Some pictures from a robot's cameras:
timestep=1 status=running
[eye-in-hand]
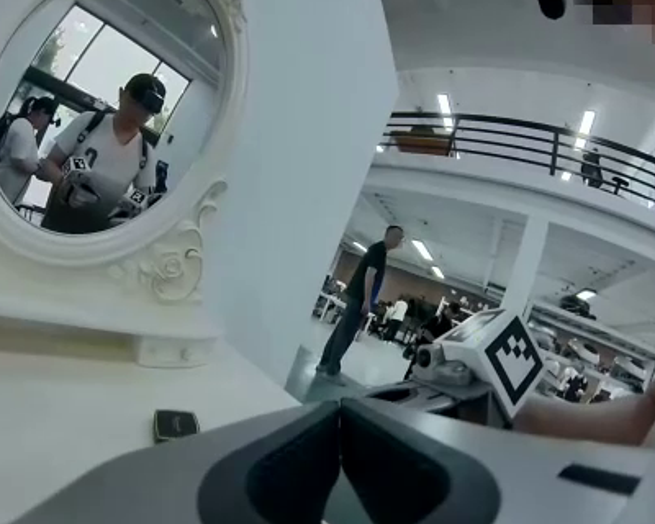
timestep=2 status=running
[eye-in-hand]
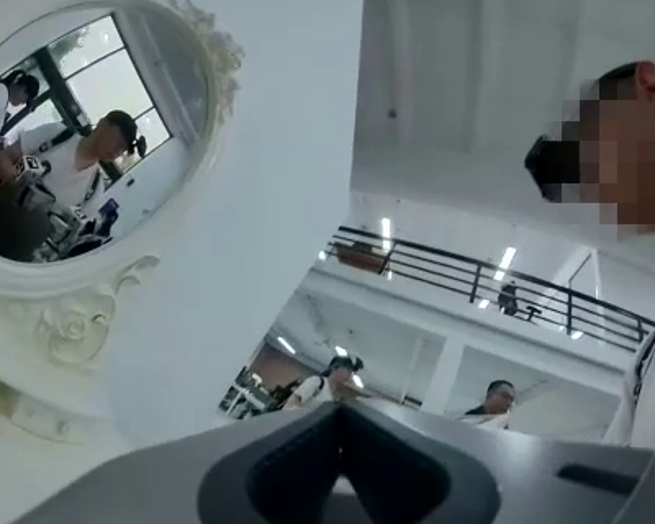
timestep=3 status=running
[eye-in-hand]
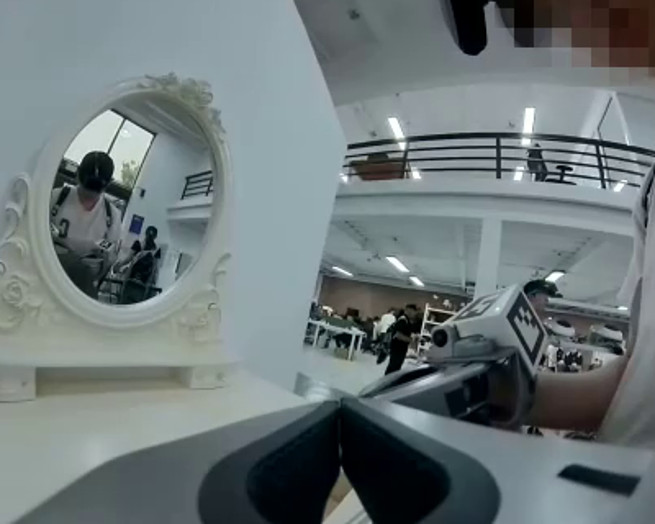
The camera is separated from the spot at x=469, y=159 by 2963 mm.
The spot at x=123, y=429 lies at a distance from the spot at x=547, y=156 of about 4461 mm.
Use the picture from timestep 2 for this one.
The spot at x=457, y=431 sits 66 mm from the camera.
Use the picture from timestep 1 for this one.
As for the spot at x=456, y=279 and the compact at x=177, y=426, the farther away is the spot at x=456, y=279.
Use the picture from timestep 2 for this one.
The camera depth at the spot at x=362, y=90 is 3954 mm.
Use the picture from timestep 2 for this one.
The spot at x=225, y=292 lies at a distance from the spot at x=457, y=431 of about 764 mm.
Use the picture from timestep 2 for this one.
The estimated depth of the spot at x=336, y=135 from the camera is 1019 mm.
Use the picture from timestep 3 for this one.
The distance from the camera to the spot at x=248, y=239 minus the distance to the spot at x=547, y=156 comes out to -1738 mm.
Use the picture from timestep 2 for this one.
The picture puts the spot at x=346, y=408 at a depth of 94 mm.
